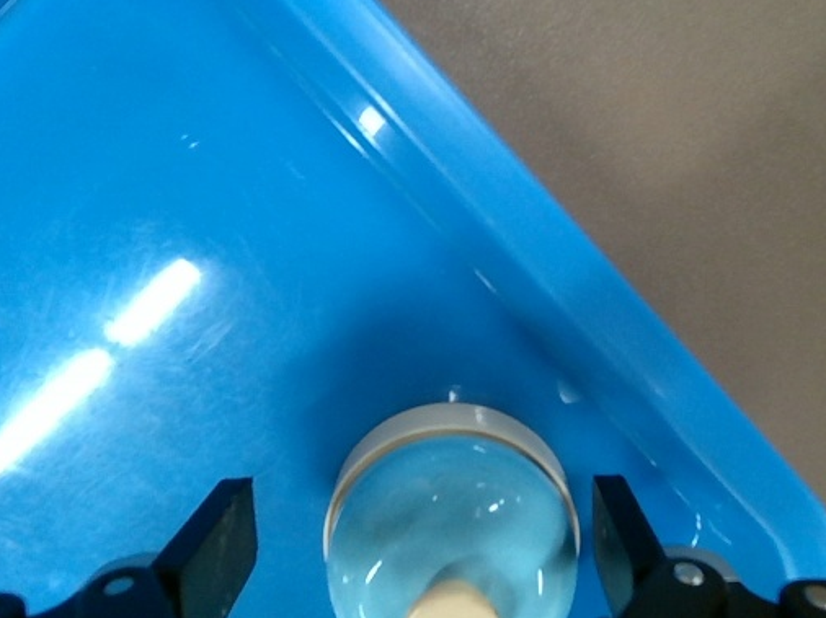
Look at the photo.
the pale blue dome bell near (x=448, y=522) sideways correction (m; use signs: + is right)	0.007
